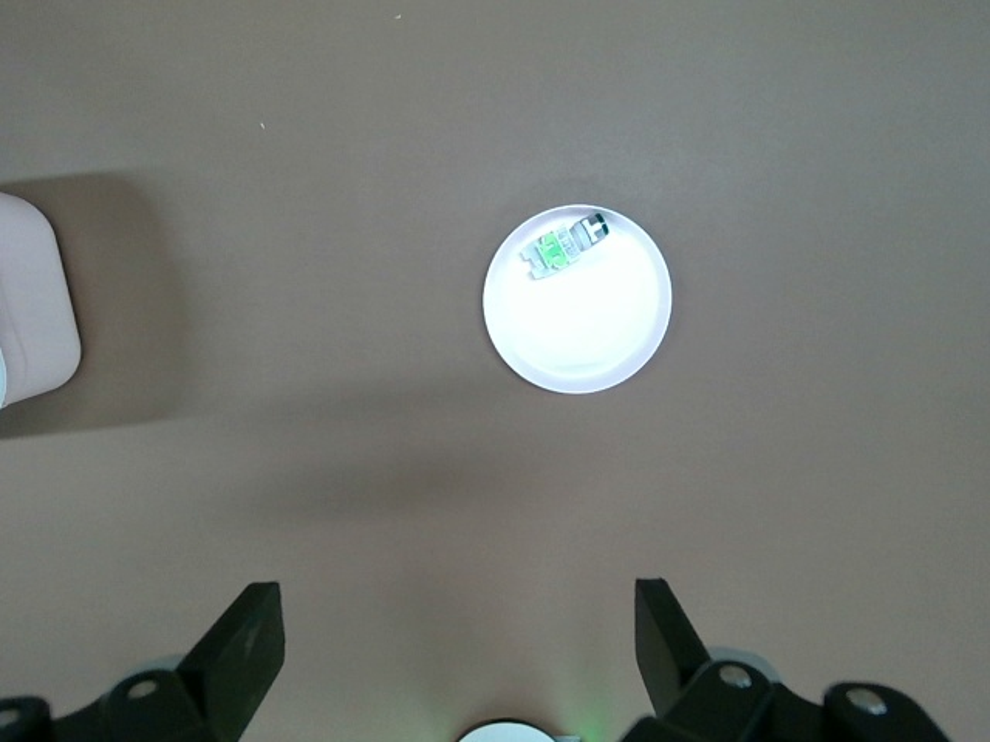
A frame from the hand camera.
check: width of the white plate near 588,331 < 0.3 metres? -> yes
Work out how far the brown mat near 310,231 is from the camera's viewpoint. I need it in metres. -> 0.599 metres
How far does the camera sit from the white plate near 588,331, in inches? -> 23.8 inches
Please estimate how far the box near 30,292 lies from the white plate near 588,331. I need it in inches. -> 20.7 inches
